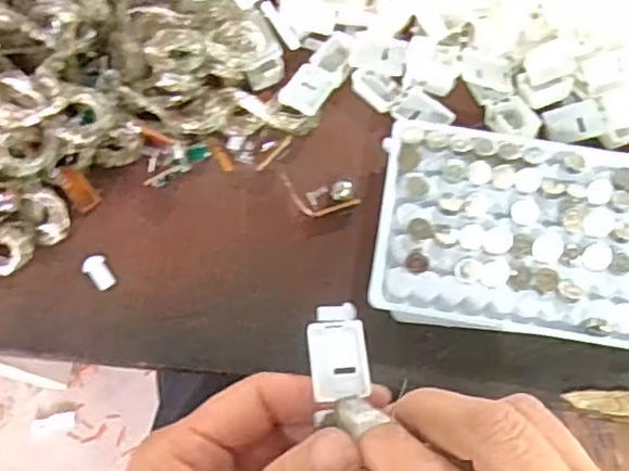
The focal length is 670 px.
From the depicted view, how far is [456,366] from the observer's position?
0.31m

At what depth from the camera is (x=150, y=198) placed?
0.34m

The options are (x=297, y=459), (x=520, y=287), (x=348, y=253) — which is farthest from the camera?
(x=348, y=253)

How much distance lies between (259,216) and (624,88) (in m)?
0.20

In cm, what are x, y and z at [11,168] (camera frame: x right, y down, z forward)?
(-14.0, -3.1, 31.6)

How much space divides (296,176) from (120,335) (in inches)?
4.49

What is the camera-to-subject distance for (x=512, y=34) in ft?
1.15

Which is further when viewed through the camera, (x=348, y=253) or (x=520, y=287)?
(x=348, y=253)

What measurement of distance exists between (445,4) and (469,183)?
106mm

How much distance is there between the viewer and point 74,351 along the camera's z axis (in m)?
0.32

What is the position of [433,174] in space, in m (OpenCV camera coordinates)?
(0.057, -0.029, 0.318)

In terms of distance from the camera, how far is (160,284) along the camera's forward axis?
0.32 m

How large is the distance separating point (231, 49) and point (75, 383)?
0.83 metres

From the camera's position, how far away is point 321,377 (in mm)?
235

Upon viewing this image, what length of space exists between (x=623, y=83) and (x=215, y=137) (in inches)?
8.27

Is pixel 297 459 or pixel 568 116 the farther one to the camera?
pixel 568 116

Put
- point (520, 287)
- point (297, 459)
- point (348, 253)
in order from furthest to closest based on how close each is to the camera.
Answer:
point (348, 253), point (520, 287), point (297, 459)

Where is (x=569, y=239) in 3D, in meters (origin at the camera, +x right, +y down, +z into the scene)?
(0.120, 0.002, 0.311)

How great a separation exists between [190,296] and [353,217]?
0.09 meters

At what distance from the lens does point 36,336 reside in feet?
1.06

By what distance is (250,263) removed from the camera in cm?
33.0

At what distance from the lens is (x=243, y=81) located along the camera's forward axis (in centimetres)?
35.0
